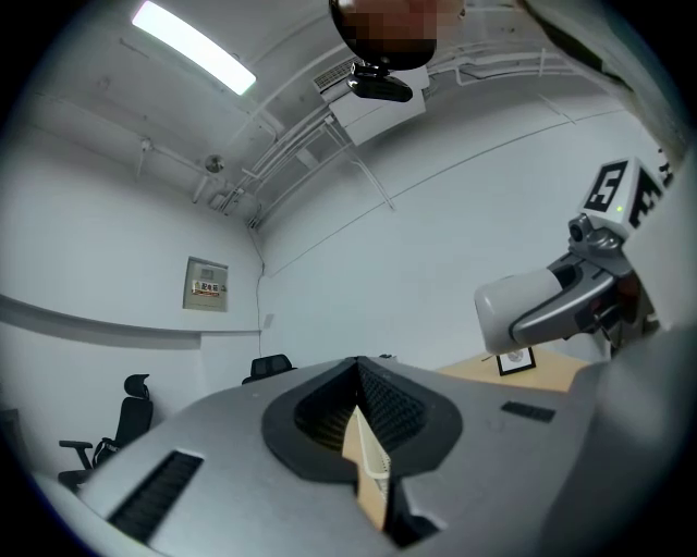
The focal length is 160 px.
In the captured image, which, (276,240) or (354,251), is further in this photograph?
(276,240)

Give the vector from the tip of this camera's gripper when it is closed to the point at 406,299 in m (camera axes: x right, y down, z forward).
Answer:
(0.405, 0.102, 1.047)

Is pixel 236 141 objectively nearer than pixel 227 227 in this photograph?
Yes

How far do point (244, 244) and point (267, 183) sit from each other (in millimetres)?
860

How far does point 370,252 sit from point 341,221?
486mm

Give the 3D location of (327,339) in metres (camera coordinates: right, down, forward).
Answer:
(-0.204, 0.551, 1.408)

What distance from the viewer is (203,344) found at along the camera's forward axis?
1168mm

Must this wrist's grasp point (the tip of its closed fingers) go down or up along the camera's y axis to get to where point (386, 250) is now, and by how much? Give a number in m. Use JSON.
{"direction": "up", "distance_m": 0.279}

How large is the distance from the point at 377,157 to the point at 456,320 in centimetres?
174.6

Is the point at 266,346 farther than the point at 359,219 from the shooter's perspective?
Yes

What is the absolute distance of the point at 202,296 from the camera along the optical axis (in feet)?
4.29

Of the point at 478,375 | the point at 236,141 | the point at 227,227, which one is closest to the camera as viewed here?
the point at 478,375

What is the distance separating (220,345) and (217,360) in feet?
0.50

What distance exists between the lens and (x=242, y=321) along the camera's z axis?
1579 mm

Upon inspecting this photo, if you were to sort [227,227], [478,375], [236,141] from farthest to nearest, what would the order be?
1. [227,227]
2. [236,141]
3. [478,375]

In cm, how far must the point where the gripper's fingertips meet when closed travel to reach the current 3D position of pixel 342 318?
130.1

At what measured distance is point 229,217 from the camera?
1.89m

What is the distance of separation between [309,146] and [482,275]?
2234 millimetres

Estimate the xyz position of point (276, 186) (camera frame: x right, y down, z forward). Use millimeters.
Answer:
(-974, -1214, 1894)

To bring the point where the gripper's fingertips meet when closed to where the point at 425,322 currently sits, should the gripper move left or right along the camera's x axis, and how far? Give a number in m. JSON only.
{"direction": "right", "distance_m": 0.513}

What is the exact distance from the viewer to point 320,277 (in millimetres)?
1567

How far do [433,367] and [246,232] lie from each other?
264.5 centimetres

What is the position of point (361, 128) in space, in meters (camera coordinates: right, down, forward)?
(0.107, -1.469, 1.278)

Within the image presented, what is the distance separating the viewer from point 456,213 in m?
1.08

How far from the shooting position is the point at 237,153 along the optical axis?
143.4 cm

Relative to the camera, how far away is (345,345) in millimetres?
1313

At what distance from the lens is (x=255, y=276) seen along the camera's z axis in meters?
1.94
